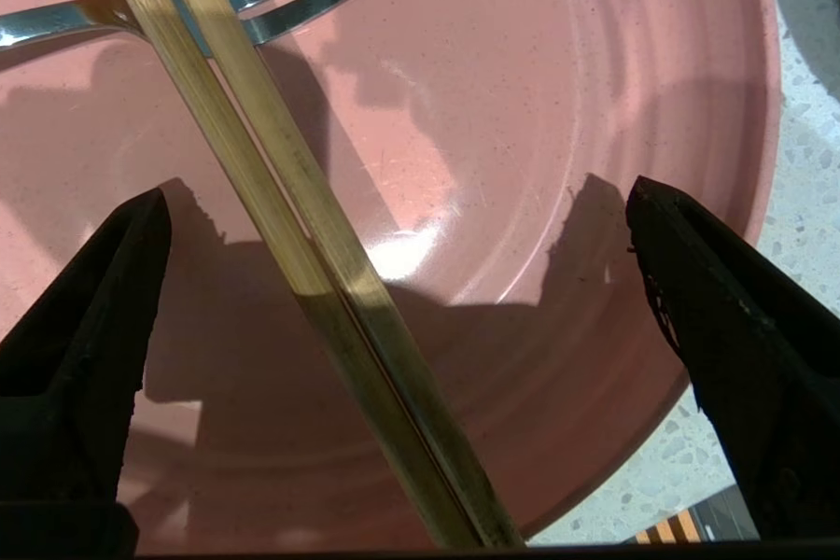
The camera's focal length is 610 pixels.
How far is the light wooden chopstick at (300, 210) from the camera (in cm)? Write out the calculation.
Real size: about 1.3 cm
Edges: (260, 233), (332, 193)
Size in the image = sqrt((332 - 260)^2 + (233 - 193)^2) = 82 px
Depth = focal length * real size / size in the image = 610 * 1.3 / 82 = 9.7 cm
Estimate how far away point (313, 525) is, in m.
0.106
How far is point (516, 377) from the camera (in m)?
0.136
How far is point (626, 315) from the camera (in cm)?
13.1
